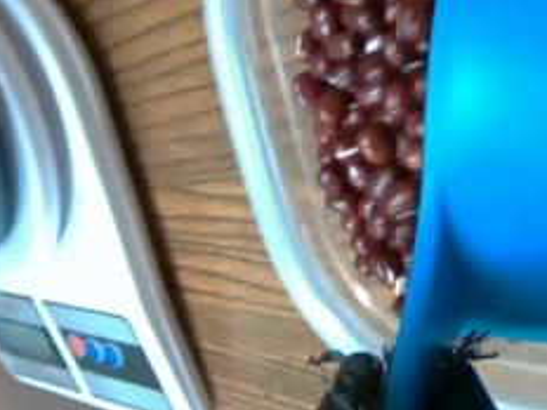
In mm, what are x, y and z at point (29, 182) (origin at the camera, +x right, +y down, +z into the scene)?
(-86, -9, 302)

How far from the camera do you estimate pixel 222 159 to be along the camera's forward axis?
28.2cm

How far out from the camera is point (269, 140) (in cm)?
15.5

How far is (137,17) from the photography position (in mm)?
284

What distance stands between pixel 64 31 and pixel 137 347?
5.07 inches

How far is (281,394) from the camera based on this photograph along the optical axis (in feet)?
1.032

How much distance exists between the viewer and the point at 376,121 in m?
0.140

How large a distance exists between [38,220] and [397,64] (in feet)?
0.687

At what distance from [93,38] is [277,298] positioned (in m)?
0.122

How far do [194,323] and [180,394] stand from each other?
29 millimetres

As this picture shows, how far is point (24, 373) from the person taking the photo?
0.435 m

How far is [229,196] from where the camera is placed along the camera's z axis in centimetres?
28.8

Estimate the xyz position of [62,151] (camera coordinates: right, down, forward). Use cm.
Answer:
(-7.6, -2.1, 30.4)

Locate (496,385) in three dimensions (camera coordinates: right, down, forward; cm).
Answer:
(6.9, 5.6, 23.4)

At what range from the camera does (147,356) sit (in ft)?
1.090

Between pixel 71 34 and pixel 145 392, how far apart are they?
15.3cm

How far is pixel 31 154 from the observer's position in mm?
294
